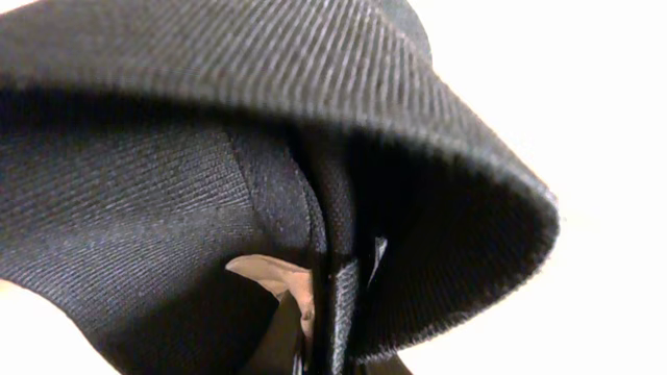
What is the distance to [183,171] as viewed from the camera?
0.412ft

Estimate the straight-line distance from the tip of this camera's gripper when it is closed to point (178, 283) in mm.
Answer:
67

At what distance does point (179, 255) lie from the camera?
128 millimetres

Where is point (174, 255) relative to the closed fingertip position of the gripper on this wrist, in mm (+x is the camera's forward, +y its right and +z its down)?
(32, -60, -8)

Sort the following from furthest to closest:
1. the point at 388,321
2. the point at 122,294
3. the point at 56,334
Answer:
the point at 56,334
the point at 122,294
the point at 388,321

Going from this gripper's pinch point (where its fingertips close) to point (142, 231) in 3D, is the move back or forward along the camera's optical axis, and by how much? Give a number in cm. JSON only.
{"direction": "forward", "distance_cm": 2.7}

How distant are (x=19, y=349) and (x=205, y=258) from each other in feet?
0.72

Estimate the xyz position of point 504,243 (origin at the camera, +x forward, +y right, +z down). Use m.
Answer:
(0.062, 0.031, 0.010)

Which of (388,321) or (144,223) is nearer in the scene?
(388,321)

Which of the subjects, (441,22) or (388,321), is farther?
(441,22)

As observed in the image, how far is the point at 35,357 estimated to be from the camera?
242 mm

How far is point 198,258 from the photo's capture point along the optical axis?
0.428 feet

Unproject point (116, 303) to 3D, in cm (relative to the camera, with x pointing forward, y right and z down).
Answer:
(11.9, -7.8, 4.1)

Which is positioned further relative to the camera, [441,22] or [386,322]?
[441,22]

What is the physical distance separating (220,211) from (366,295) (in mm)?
73

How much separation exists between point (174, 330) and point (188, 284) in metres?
0.02

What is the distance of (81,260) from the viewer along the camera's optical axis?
115 mm

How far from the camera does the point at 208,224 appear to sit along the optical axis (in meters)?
0.13

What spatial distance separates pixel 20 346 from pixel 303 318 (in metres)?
0.28

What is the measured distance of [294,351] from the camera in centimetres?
6.2

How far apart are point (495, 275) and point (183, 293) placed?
11.1 centimetres

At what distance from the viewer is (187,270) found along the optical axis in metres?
0.13

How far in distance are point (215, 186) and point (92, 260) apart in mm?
48

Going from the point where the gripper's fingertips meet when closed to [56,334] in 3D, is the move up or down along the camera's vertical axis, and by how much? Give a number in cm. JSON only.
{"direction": "down", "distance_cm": 7.6}

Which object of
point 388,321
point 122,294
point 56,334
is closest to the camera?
point 388,321

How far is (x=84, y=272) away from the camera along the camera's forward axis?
115mm

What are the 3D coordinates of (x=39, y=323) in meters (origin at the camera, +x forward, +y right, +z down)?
(0.243, -0.214, 0.098)
